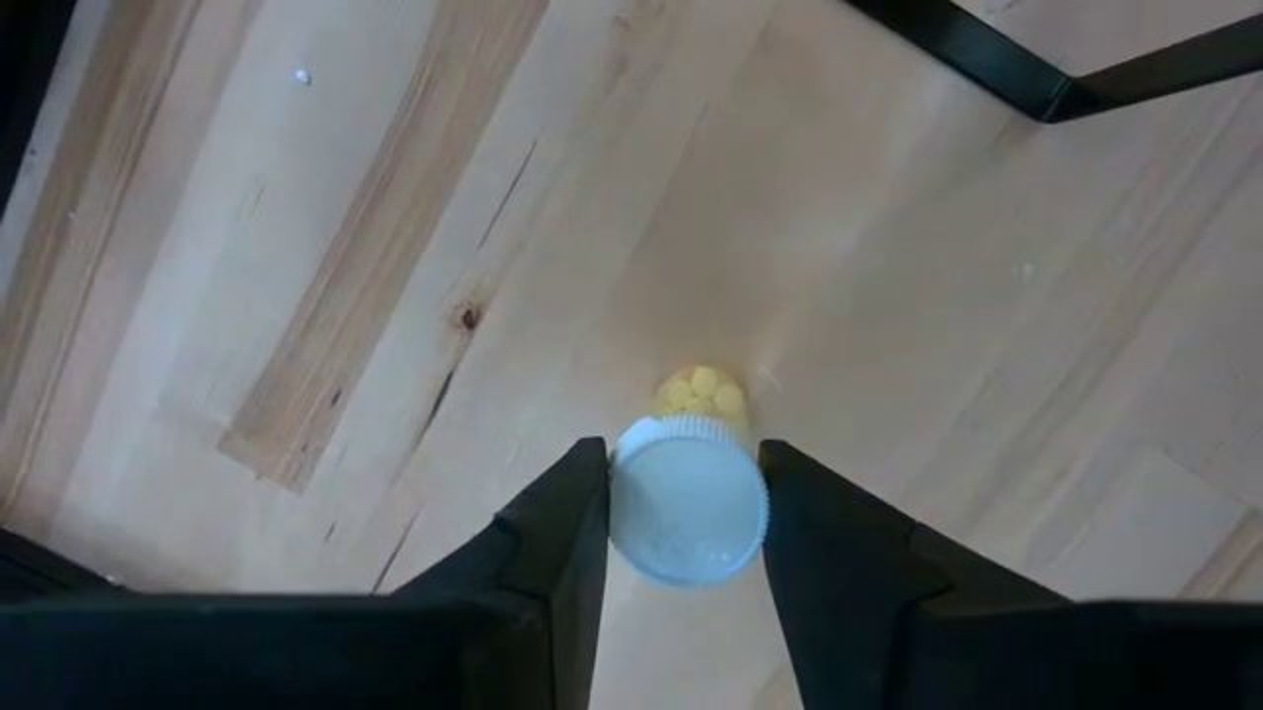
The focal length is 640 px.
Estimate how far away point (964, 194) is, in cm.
15.0
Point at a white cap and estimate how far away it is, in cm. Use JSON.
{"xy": [685, 476], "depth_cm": 9.4}
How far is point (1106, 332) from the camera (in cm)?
15.7
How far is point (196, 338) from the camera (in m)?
0.166
